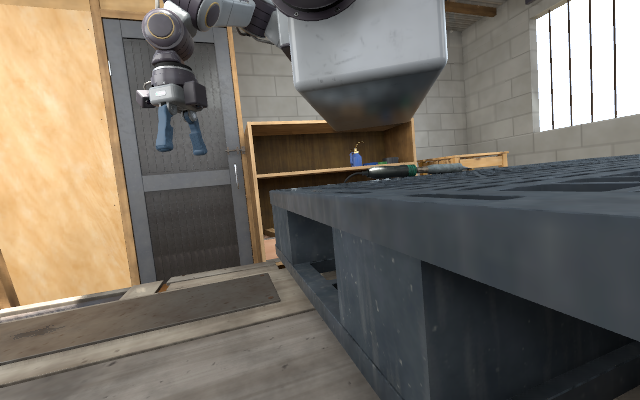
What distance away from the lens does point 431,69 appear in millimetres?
270

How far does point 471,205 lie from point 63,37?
7.325 ft

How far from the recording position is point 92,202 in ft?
5.224

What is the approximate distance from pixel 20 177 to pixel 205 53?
1.234m

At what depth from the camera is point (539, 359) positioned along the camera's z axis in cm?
17.5

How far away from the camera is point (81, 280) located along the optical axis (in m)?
1.591

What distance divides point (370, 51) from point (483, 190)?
187 mm

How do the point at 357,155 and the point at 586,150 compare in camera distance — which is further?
the point at 586,150

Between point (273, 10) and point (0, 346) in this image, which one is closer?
point (0, 346)

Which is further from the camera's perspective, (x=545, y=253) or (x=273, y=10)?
(x=273, y=10)

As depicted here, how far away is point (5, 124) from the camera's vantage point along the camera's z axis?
4.786 feet

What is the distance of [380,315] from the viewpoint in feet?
0.631

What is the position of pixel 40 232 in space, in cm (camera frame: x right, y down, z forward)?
(-154.7, 18.0, 152.3)

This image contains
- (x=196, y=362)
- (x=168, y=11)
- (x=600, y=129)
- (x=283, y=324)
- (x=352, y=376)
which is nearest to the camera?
(x=352, y=376)

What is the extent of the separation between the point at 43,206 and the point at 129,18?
1.178 m

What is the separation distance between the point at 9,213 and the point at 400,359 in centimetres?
215.8

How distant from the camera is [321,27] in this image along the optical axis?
0.924 ft

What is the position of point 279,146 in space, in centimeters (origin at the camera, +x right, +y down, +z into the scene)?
(-29.2, -38.6, 198.5)

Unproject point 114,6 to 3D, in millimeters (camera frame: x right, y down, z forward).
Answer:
(-1192, -1123, 1597)

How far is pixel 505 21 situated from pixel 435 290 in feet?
12.657

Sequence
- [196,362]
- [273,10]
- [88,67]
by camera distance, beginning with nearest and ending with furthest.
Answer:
[196,362] < [273,10] < [88,67]

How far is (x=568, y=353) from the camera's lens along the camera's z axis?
18.4cm

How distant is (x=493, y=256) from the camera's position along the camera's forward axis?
3.94 inches
